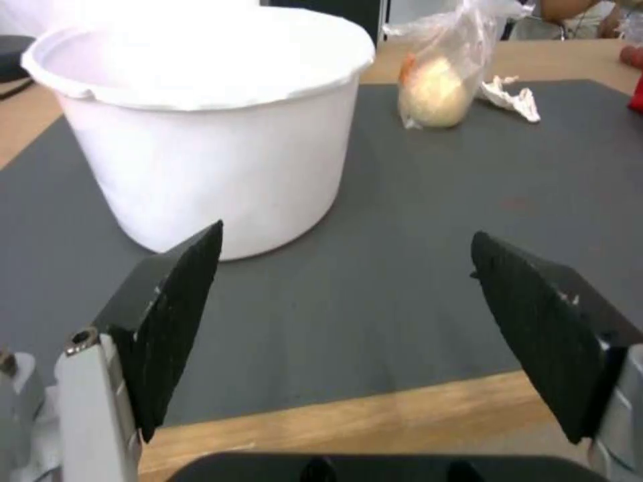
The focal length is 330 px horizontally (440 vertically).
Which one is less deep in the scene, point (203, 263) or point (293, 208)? It looks like point (203, 263) is nearer.
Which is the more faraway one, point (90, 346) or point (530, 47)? Point (530, 47) is the farther one.
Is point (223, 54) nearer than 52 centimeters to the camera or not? Yes
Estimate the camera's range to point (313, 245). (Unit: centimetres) Point (313, 245) sits about 23.5 centimeters away.
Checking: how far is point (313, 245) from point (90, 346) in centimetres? 17.0 centimeters or so.
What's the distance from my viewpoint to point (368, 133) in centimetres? It's about 36.7 centimeters away.
